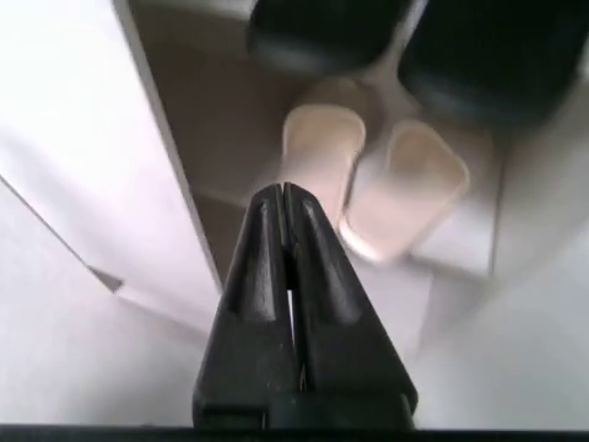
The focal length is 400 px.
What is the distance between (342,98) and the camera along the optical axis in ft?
1.356

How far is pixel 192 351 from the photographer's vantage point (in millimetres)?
653

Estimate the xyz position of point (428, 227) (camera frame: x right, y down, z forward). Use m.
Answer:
(0.113, 0.006, 0.356)

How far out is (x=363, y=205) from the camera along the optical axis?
1.184 feet

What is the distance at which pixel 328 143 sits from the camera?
39.7 centimetres

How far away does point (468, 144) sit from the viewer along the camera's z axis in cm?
36.5

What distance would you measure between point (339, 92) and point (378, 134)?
5.9 centimetres

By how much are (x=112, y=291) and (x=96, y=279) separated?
0.225 ft

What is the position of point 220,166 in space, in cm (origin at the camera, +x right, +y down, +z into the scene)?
(-8.0, -5.8, 42.2)

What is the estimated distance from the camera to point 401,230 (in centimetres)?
35.1

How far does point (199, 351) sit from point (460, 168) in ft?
1.626

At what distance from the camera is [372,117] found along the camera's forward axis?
41.9 centimetres

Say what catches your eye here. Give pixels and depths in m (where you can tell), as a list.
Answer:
- white slippers (385, 172): 0.372 m
- black slippers (417, 36)

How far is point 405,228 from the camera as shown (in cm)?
35.1
